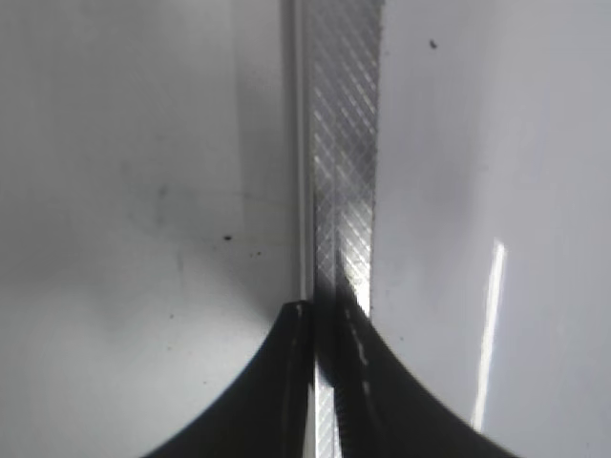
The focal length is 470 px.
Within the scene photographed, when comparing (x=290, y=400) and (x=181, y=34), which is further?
(x=181, y=34)

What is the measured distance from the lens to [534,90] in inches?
4.72

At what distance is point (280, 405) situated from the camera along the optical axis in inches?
2.91

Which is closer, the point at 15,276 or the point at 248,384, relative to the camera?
the point at 248,384

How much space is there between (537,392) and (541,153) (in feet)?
0.267

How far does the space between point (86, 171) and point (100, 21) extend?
32 mm

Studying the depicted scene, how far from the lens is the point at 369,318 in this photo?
13.0cm

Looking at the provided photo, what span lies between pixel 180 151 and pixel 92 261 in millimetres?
34

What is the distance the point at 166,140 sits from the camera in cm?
10.7

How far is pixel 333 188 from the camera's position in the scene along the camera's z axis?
0.111 meters

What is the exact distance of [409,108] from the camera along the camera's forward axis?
114 mm

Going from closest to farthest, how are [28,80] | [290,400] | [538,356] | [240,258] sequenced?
[290,400] < [28,80] < [240,258] < [538,356]

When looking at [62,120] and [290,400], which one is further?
[62,120]

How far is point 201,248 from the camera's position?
117 millimetres

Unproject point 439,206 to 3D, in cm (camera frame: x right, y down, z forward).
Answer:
(3.6, -0.2, 12.5)

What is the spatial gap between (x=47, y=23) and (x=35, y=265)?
5.4 cm

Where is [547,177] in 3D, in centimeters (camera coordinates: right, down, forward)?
(6.6, -1.0, 12.9)

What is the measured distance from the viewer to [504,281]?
0.451 feet

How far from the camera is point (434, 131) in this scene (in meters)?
0.117

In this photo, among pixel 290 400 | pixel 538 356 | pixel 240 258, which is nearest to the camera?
pixel 290 400

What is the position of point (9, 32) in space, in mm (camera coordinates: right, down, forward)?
(-59, -36, 94)

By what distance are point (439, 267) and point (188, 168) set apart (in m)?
0.073
